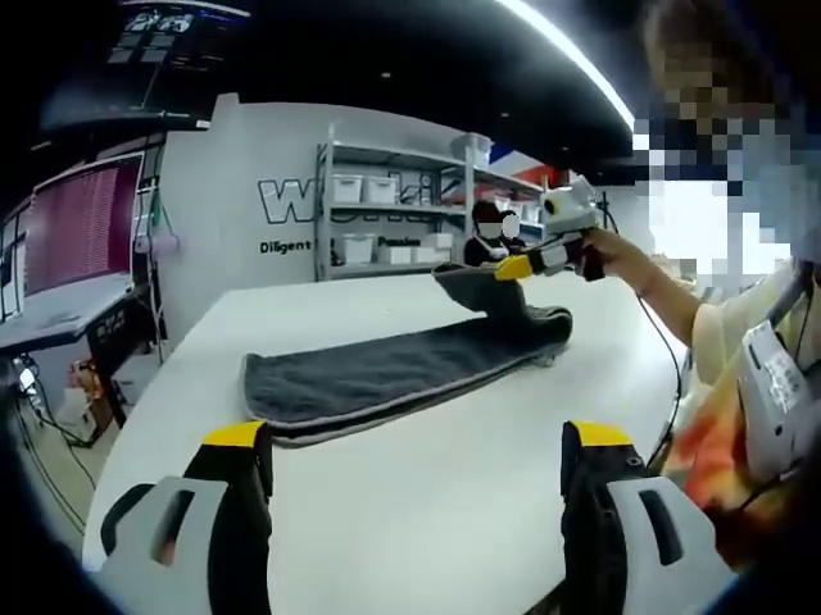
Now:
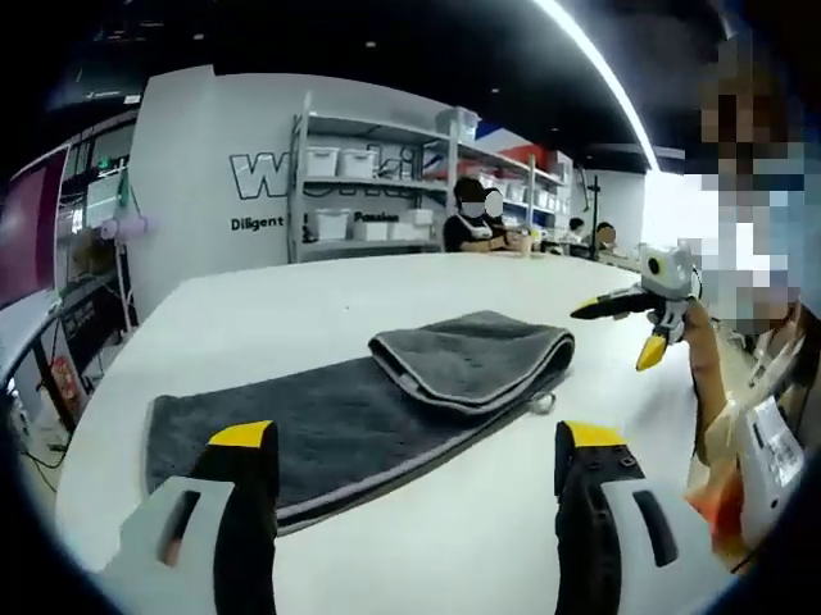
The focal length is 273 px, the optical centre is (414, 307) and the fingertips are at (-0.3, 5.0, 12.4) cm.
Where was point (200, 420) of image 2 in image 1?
[288, 370]
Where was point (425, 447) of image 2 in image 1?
[444, 381]
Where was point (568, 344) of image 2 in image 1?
[565, 317]
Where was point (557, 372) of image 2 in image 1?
[558, 343]
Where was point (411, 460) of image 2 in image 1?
[431, 389]
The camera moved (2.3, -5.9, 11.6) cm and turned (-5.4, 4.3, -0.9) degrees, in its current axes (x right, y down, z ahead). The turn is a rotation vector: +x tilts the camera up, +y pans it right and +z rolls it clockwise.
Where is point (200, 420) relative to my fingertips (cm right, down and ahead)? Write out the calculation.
Same point in image 1: (288, 370)
Lens distortion: too large to triangulate
Depth by eye ≈ 17.0 cm
Right of the camera ≈ -19.0 cm
Down from the camera ≈ 10.1 cm
Offset = (right, down, depth) − fingertips = (-19.0, 10.1, 17.0) − (-0.3, 5.0, 12.4) = (-18.7, 5.1, 4.6) cm
Between the fingers? no
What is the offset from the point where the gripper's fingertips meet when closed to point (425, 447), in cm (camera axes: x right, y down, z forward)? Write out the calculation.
Same point in image 1: (444, 381)
Lens distortion: too large to triangulate
Depth by eye ≈ 19.3 cm
Right of the camera ≈ 0.8 cm
Down from the camera ≈ 11.0 cm
Offset = (right, down, depth) − fingertips = (0.8, 11.0, 19.3) − (-0.3, 5.0, 12.4) = (1.1, 6.0, 6.9) cm
Between the fingers? no
